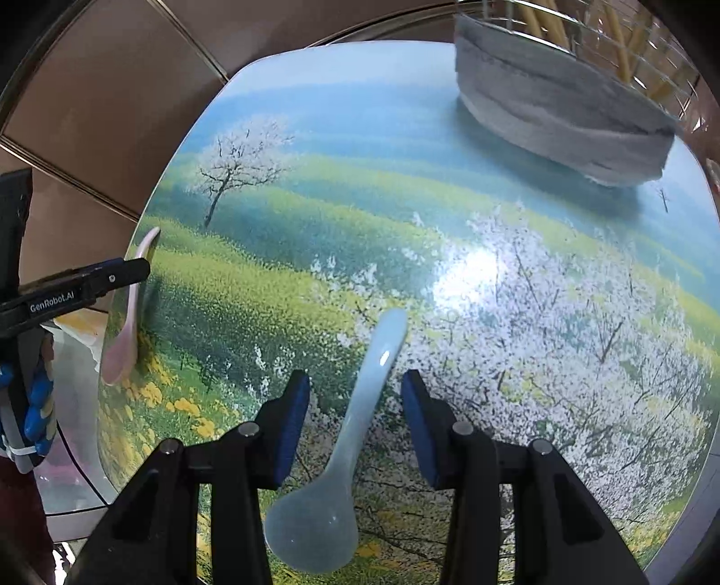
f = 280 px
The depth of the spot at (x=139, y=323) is 18.6 cm.
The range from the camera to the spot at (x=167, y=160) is 30.0 cm.
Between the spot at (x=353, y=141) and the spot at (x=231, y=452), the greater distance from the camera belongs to the spot at (x=353, y=141).
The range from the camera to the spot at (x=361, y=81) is 17.7 cm.
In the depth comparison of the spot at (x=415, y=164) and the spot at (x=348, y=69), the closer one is the spot at (x=415, y=164).
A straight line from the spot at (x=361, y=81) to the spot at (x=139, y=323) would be 28.2 cm long.
